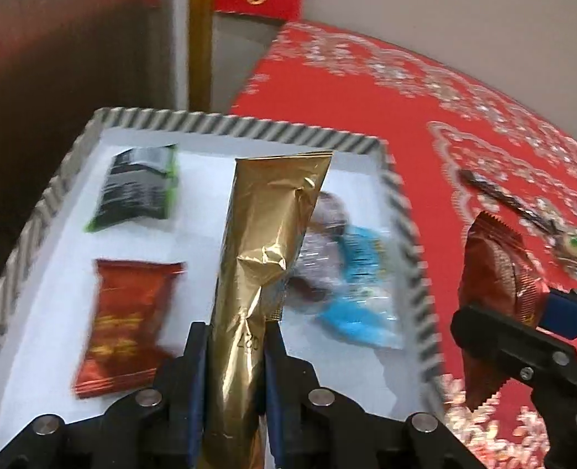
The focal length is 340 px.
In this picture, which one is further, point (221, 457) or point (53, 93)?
point (53, 93)

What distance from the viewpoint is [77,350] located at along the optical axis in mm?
146

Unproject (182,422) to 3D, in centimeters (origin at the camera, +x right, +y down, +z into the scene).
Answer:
(-2.4, 4.6, 7.1)

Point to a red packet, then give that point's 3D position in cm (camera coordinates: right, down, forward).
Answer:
(126, 324), at (-7.2, 4.1, 13.7)

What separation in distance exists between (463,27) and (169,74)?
0.635m

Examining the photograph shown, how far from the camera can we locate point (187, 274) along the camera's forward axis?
19.1 cm

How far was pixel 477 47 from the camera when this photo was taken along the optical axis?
0.576 meters

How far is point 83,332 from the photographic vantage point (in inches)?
6.03

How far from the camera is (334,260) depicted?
17.8 cm

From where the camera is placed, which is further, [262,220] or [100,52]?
[100,52]

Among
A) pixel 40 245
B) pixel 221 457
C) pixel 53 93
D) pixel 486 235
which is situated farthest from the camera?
pixel 53 93

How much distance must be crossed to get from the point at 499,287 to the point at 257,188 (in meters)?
0.105

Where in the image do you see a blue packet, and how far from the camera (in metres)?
(361, 291), 0.181 metres

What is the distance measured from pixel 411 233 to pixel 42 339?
22.4 cm

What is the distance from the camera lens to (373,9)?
1.864ft

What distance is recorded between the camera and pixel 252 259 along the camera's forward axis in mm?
115

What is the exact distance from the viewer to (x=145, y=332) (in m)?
0.141

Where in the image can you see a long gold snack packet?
[256, 280]

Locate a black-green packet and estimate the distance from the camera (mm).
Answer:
[140,191], 188 mm

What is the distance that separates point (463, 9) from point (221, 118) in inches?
25.03

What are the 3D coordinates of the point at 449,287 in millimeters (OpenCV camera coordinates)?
(121, 38, 233)
